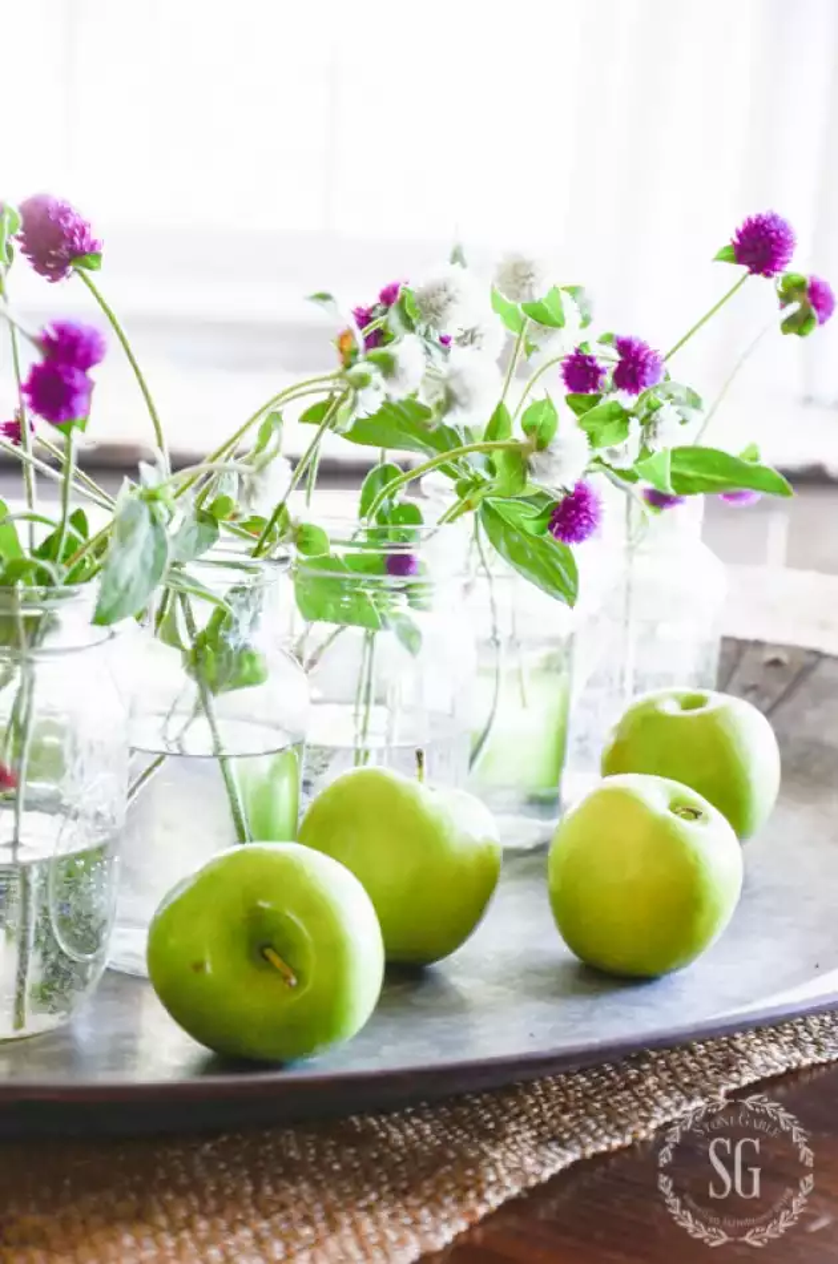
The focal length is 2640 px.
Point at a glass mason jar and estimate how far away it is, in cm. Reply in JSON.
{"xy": [206, 734], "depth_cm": 97.7}
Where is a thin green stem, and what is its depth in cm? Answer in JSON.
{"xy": [217, 740], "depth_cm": 97.2}
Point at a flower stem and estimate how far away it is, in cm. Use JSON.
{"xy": [132, 360], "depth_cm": 91.7}
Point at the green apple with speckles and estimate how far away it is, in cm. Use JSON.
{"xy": [268, 952], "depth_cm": 88.8}
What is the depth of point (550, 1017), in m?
0.96
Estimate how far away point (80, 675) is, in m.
0.90
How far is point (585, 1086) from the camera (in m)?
0.94
